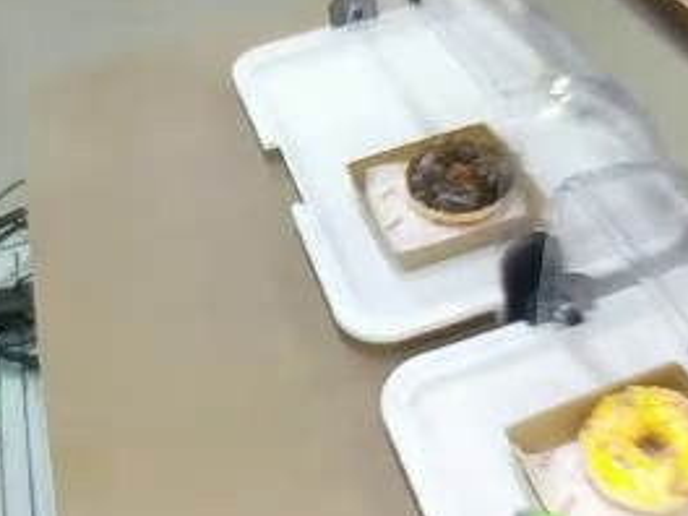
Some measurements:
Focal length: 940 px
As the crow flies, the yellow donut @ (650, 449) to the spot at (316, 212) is 14.6 in.
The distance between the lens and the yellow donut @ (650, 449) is 24.2 in.
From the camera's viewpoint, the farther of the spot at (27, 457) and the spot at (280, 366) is the spot at (27, 457).
